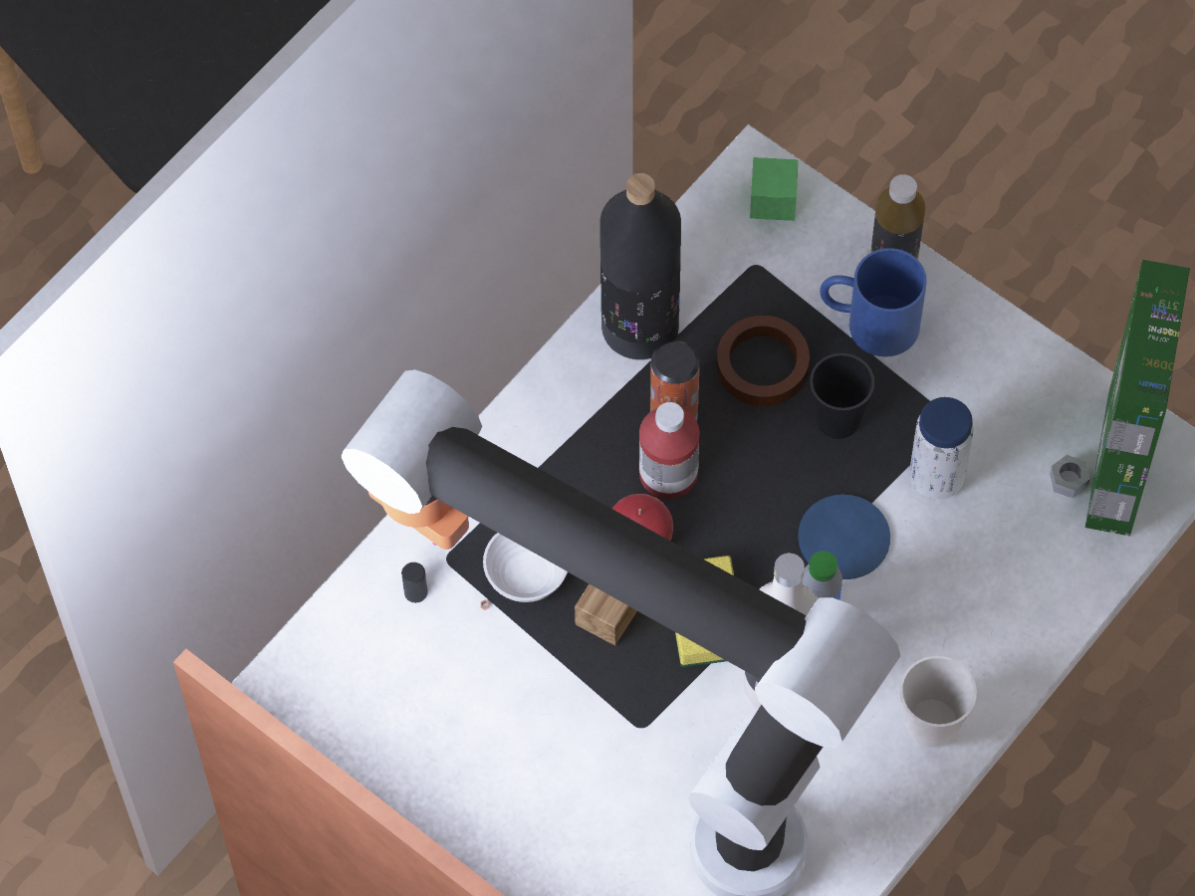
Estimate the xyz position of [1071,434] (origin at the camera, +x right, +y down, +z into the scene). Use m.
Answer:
(0.528, -0.015, 4.061)

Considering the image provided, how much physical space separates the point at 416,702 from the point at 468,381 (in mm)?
716

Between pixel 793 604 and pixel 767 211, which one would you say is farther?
pixel 767 211

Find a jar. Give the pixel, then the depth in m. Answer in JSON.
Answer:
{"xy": [941, 448], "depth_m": 3.916}

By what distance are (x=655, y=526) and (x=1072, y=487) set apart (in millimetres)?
465

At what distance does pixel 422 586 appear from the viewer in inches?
155.34

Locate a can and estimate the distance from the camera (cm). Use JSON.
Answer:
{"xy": [675, 376], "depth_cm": 394.5}

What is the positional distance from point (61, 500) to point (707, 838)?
0.76m

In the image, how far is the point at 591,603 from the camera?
3918 millimetres

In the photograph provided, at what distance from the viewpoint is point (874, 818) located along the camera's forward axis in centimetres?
385.9

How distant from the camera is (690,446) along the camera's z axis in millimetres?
3943

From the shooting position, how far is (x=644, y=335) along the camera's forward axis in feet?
13.30

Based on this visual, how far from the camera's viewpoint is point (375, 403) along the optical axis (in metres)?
4.33

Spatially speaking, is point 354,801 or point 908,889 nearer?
point 354,801

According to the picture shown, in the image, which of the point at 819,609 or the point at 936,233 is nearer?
the point at 819,609

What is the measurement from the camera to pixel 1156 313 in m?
3.78

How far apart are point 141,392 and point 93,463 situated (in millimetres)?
89

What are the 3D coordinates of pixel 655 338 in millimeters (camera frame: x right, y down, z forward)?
(65, -122, 4069)

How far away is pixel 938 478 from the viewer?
3.97 meters
